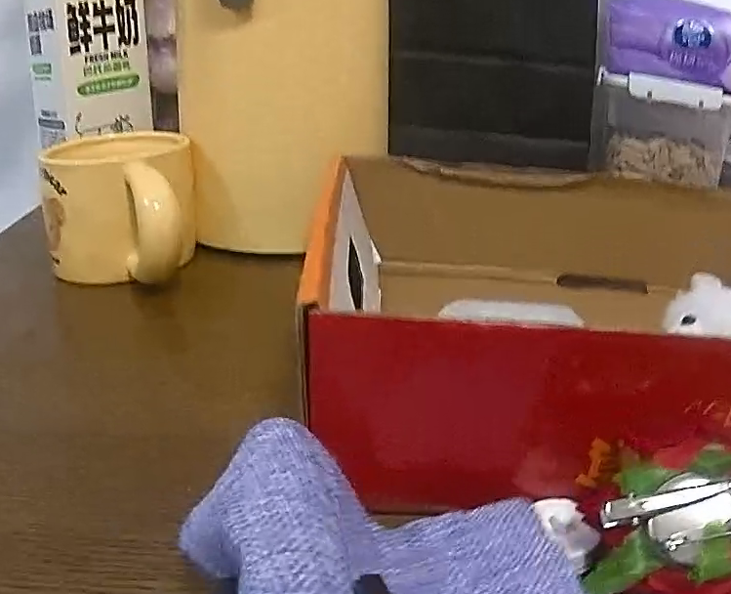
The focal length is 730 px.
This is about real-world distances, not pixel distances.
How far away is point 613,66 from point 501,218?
22.0 cm

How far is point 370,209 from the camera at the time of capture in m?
0.42

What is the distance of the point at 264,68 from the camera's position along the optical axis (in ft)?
1.37

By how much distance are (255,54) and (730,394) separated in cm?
32.2

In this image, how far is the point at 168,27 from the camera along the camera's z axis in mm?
525

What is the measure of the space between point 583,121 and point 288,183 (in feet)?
0.87

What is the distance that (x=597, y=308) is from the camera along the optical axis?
15.83 inches

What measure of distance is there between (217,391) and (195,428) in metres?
0.03

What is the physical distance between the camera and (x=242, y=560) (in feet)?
0.42

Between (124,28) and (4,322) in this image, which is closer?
(4,322)

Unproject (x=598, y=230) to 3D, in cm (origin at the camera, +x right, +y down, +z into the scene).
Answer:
(14.0, -4.3, 42.3)

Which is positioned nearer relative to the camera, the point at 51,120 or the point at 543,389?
the point at 543,389

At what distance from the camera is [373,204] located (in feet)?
1.37

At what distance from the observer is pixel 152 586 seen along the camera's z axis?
0.20 m

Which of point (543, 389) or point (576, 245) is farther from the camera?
point (576, 245)

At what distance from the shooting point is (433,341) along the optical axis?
7.90 inches

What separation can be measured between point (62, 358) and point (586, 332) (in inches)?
9.70

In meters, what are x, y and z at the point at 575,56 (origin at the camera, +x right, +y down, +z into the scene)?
(0.168, -0.196, 0.547)

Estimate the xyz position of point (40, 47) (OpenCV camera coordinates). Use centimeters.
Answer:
(-23.9, -19.8, 49.3)

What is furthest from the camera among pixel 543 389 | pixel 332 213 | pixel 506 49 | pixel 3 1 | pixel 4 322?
pixel 3 1

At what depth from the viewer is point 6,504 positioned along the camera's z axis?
22.6 centimetres

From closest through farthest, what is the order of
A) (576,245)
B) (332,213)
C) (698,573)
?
(698,573) → (332,213) → (576,245)

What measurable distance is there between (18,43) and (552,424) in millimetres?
667
